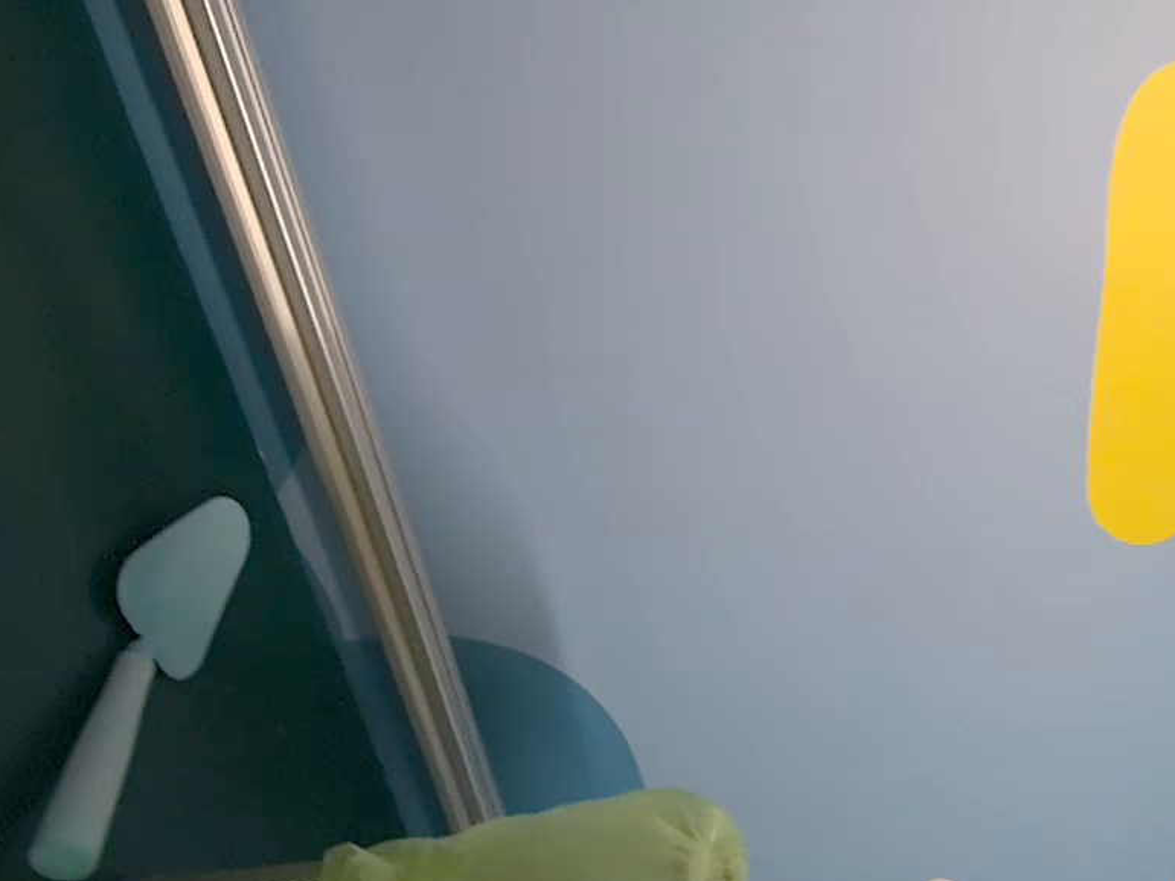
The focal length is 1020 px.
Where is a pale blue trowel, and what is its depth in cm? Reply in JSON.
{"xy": [180, 578], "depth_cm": 53.2}
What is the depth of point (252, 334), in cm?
57.1
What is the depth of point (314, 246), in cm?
53.2
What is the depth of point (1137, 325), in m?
0.514
